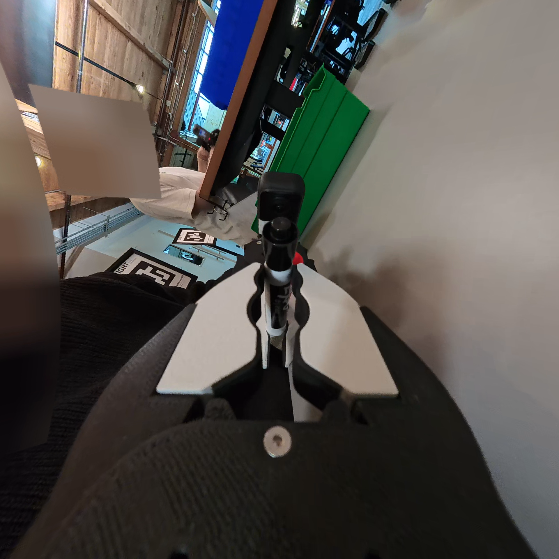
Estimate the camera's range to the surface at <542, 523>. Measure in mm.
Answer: 82
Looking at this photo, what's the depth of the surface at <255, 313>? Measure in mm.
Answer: 100
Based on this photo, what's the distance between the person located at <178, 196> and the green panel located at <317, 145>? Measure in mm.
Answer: 853
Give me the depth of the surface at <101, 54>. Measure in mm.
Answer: 3382
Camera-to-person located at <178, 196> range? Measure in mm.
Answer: 1064
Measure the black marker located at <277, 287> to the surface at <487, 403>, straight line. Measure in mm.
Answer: 114
